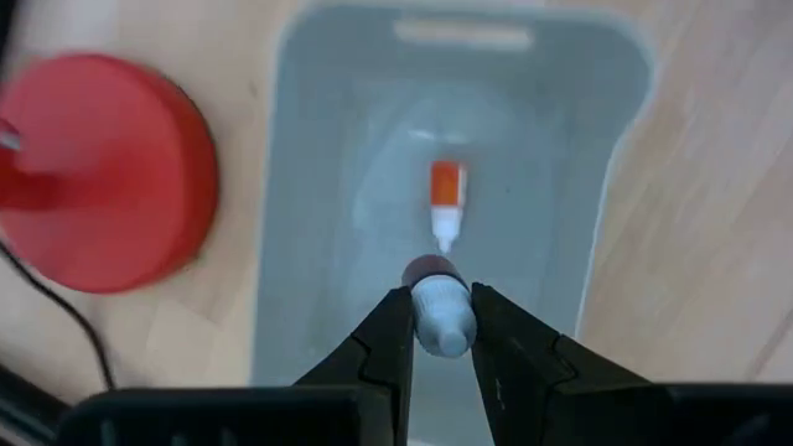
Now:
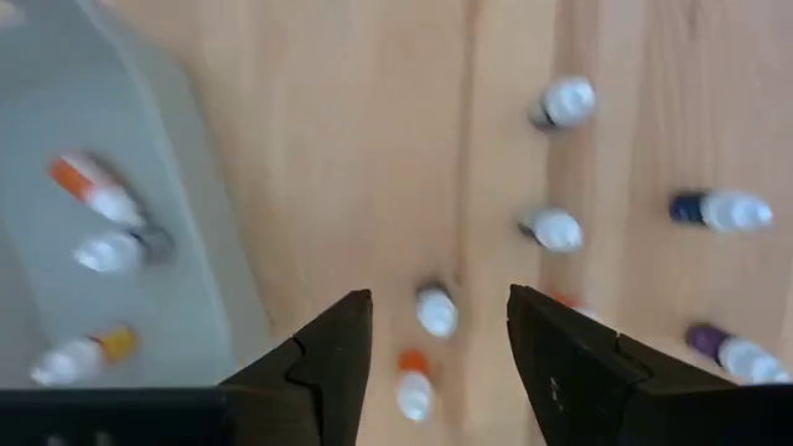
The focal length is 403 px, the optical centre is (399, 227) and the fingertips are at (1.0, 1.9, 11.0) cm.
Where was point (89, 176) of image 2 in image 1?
[459, 192]
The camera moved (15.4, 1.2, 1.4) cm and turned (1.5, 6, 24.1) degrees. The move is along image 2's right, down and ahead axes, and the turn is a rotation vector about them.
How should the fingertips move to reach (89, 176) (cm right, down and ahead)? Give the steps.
Match in image 1: (459, 192)
Lens distortion: small
With the camera's turn undone = (459, 192) rotated by (-1.5, -6, -24.1) degrees = (400, 190)
Parallax in x = 400 - 89 = 311 px
Pixels from centre = 400 - 399 = 1 px
Depth = (focal length × move right - pixels from centre × move ahead) / parallax = (403 × 15.4 - 1 × 1.4) / 311 = (6206.2 - 1.4) / 311 = 6204.8 / 311 = 20.0 cm
Right of the camera ≈ -15.6 cm
Down from the camera ≈ -2.6 cm
Offset = (right, down, depth) - fingertips = (-15.6, -2.6, 20.0) - (1.0, 1.9, 11.0) = (-16.6, -4.5, 9.0) cm
Is that point where the fingertips would close? no
